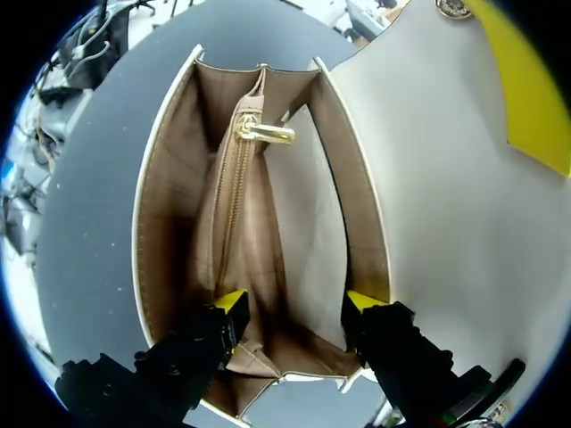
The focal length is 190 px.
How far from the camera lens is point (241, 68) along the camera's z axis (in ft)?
0.600
